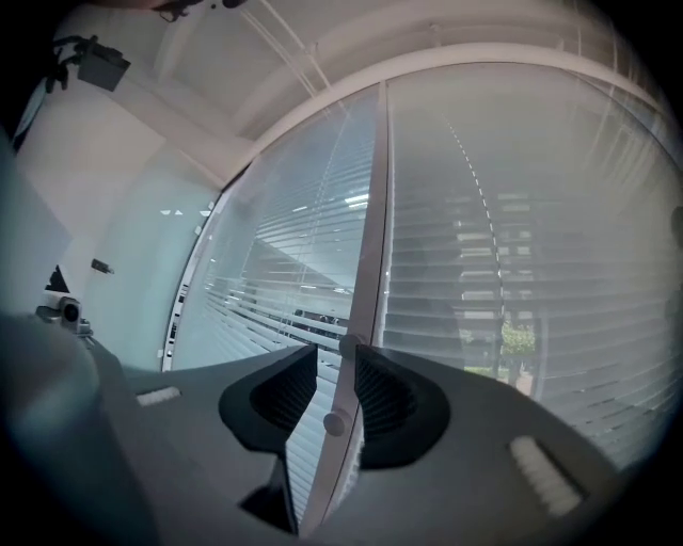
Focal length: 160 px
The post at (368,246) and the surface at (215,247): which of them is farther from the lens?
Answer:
surface at (215,247)
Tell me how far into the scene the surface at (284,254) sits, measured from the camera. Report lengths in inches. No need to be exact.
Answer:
14
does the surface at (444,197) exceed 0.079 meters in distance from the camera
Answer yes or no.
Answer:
Yes
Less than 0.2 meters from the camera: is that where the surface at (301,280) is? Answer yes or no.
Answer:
No
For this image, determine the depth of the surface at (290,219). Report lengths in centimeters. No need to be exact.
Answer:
41
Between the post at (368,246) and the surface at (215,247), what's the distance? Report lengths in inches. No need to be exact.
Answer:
31
